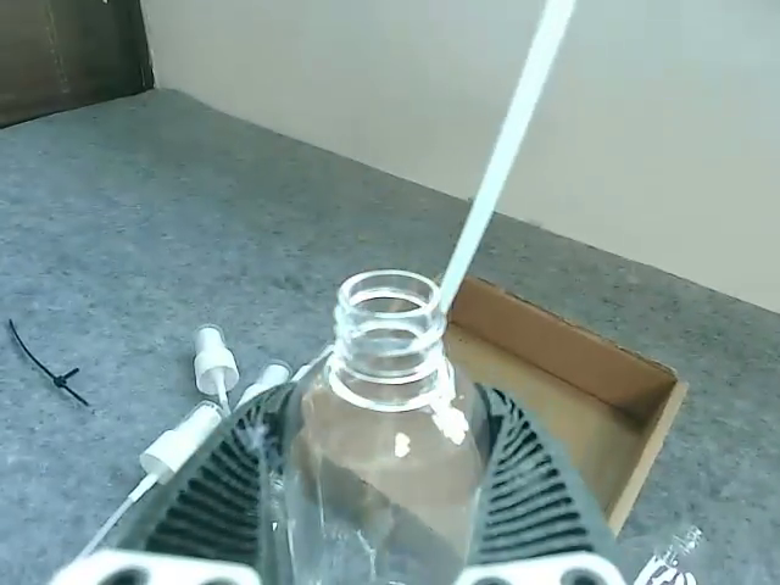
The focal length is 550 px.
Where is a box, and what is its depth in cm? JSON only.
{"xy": [609, 379], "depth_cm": 31.8}
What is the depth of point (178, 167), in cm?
53.5
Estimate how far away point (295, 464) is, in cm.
10.2
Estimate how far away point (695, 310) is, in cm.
41.1
